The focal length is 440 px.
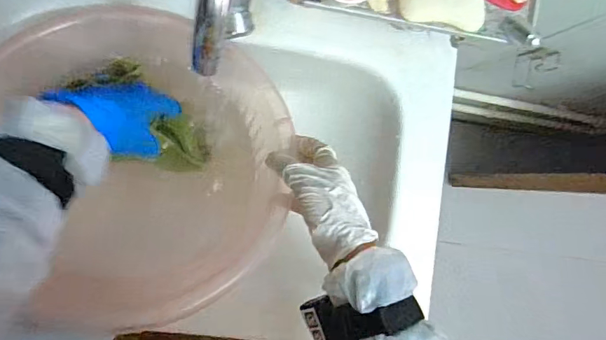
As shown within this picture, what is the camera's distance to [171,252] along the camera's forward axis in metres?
0.546

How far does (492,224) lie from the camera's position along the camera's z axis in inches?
31.92

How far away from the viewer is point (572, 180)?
777mm

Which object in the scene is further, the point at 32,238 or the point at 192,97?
the point at 192,97

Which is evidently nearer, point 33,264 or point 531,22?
point 33,264

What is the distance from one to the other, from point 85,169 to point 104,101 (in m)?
0.210

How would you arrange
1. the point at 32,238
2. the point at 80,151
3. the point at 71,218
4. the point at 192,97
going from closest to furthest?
the point at 32,238 < the point at 80,151 < the point at 71,218 < the point at 192,97

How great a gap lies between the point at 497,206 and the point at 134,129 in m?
0.620

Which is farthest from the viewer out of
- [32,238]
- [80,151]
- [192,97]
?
[192,97]

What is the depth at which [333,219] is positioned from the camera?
1.299 ft

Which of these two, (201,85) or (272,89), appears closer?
(272,89)

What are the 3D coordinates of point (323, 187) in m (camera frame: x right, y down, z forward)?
(0.018, 0.016, 0.410)

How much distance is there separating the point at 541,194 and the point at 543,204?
0.016 meters

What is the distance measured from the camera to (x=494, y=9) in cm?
47.7

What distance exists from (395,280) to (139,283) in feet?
1.024

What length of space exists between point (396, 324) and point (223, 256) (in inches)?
10.60

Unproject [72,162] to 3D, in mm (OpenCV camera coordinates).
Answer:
(-168, -5, 317)

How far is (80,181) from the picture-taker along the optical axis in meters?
0.327

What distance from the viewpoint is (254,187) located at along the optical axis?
0.572 meters

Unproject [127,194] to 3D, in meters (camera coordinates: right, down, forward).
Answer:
(-0.210, 0.029, 0.524)

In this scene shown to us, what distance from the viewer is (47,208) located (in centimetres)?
29.3

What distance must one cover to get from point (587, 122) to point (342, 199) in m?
0.870

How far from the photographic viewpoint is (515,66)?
0.893 m
